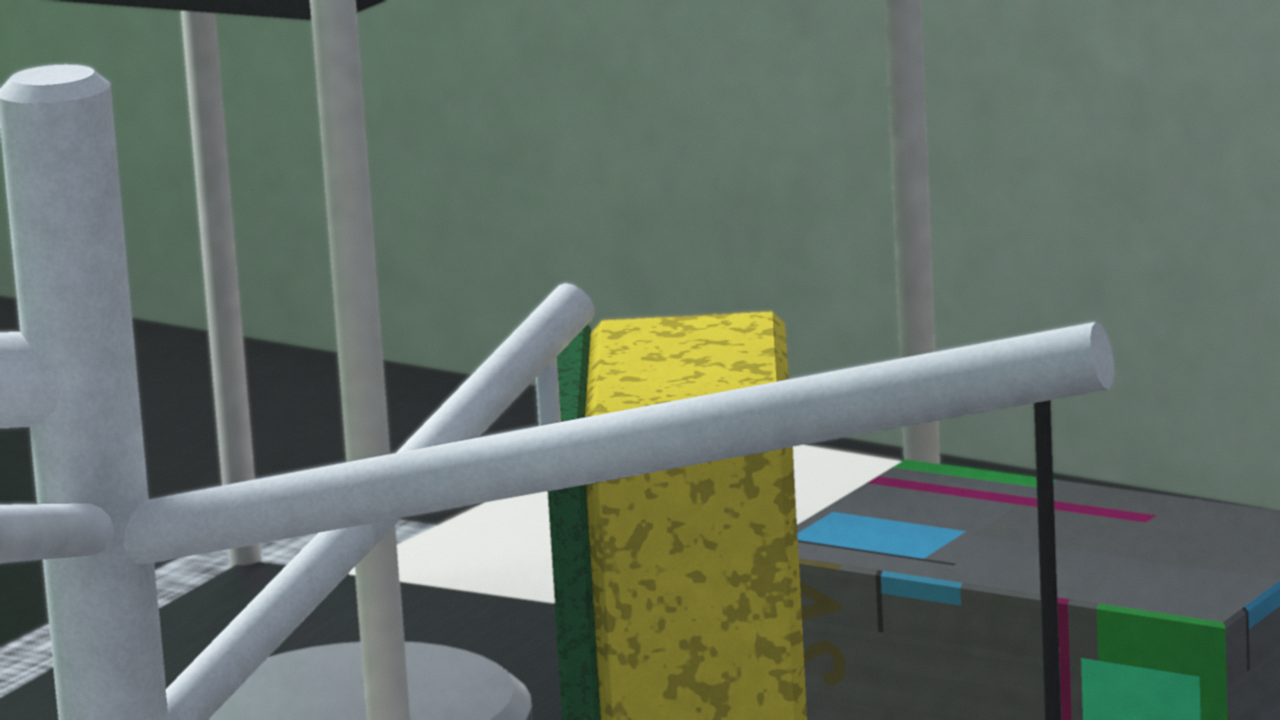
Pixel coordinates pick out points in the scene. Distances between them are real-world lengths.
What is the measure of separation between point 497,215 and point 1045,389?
12.148 ft

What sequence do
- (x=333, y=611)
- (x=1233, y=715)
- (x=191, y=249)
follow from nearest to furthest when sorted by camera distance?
(x=1233, y=715) → (x=333, y=611) → (x=191, y=249)

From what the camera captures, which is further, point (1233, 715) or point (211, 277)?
point (211, 277)

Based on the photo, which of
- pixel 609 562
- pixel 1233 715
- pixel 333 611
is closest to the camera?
pixel 609 562

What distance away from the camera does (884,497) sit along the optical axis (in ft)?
3.071

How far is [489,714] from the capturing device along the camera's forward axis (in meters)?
1.137

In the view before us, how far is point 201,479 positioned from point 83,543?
3506 mm

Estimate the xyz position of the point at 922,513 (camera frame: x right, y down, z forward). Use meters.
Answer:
(0.054, 0.029, 0.926)

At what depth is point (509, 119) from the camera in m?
4.263

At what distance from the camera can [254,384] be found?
438.1 centimetres

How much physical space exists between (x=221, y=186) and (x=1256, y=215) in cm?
257.5

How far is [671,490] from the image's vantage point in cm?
74.1

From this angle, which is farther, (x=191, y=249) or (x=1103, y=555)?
(x=191, y=249)

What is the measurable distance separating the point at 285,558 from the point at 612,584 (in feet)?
2.196

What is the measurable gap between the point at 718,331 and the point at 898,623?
0.417 ft

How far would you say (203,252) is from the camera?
1332mm

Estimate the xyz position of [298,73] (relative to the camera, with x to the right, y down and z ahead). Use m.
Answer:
(-0.311, -0.261, 4.398)

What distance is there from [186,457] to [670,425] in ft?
11.759

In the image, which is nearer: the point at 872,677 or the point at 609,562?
the point at 609,562

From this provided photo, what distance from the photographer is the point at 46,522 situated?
23.76 inches

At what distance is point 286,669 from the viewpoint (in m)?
1.173

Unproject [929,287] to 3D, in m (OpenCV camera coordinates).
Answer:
(0.073, -0.018, 1.224)

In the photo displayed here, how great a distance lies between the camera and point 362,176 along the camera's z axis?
0.988 metres
